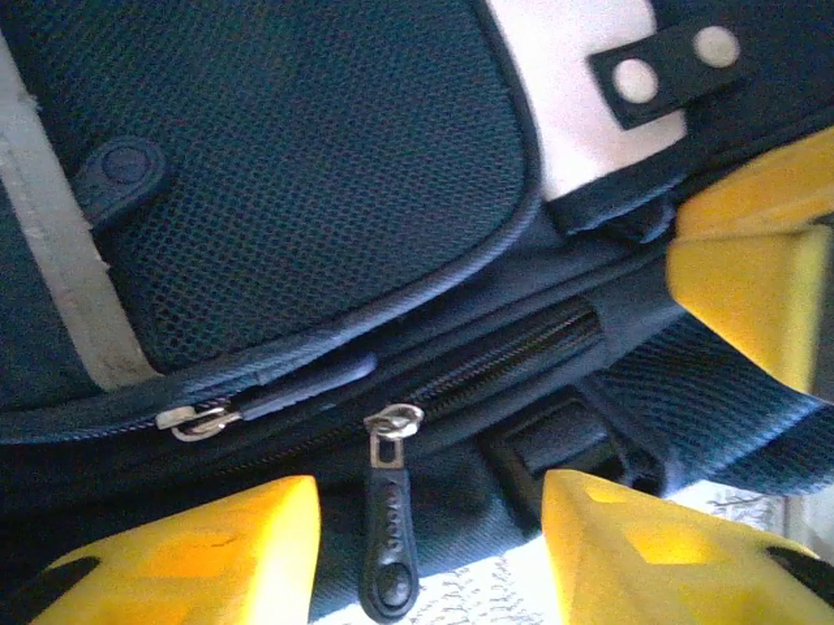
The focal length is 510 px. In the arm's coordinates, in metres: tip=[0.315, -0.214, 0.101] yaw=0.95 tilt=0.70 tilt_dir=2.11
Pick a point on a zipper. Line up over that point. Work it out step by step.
Zipper: at (507, 358)
Going straight down, the gripper lands at: (401, 483)
Offset right in the image ≈ 0.028 m
Offset up in the image ≈ 0.029 m
Image right, in the arm's axes = (cos(yaw), sin(yaw)) = (cos(0.95), sin(0.95)) = (0.582, 0.813)
Image up, in the arm's axes = (-sin(yaw), cos(yaw)) = (-0.813, 0.582)
Move = offset right · image right + offset up · image up = 0.028 · (0.582, 0.813) + 0.029 · (-0.813, 0.582) = (-0.007, 0.040) m
Goal = tip + move = (0.315, -0.214) + (-0.007, 0.040) = (0.308, -0.174) m
Distance to move = √((-0.007)² + 0.040²) = 0.041 m
Lined up before moving (within 0.02 m)? 0.041 ≥ 0.02, so no
